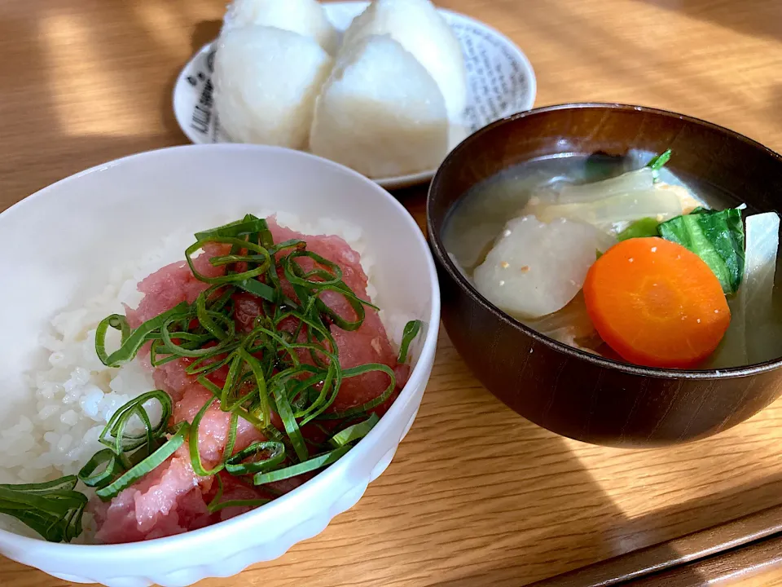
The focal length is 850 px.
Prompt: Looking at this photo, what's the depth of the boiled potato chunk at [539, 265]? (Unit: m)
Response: It's 0.23 metres away.

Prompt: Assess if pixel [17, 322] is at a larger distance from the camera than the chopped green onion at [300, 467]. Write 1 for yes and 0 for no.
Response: 1

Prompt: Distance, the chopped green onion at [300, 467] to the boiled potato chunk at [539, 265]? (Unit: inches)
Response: My estimate is 3 inches.

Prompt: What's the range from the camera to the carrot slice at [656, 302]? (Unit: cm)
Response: About 22 centimetres.

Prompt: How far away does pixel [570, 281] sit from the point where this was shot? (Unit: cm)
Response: It's about 23 centimetres away.

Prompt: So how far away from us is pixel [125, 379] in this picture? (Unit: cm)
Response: It's 22 centimetres away.

